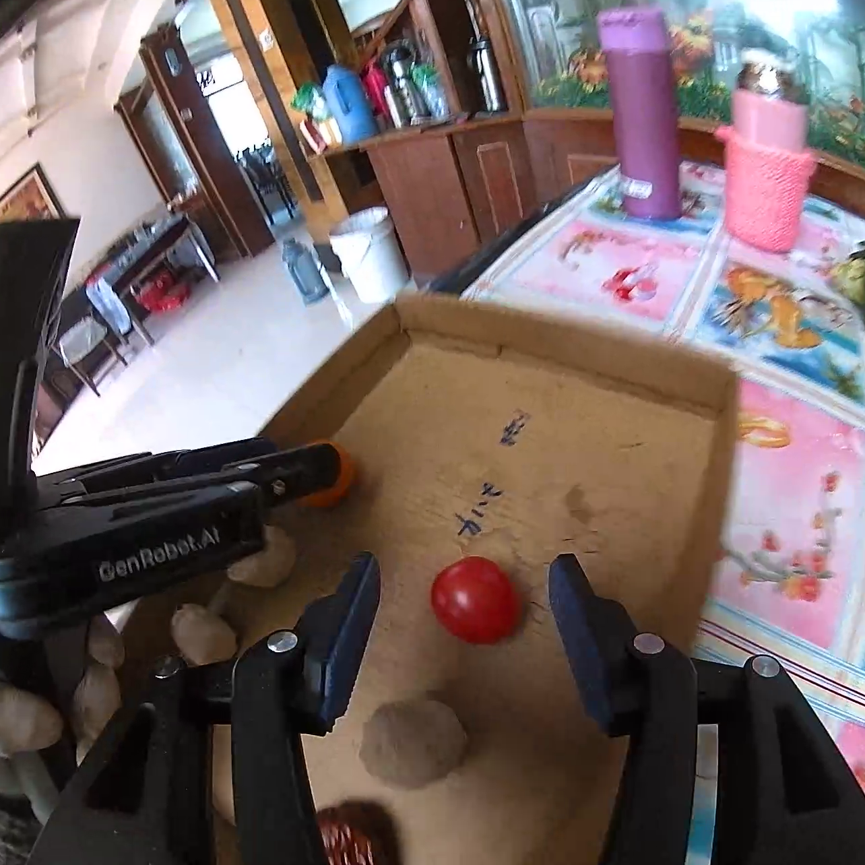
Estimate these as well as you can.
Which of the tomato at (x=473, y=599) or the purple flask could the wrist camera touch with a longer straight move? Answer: The purple flask
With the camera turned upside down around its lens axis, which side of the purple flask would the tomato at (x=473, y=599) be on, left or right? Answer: Right
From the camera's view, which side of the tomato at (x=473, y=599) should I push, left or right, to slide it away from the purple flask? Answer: Right
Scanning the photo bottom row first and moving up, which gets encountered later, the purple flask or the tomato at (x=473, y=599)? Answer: The purple flask
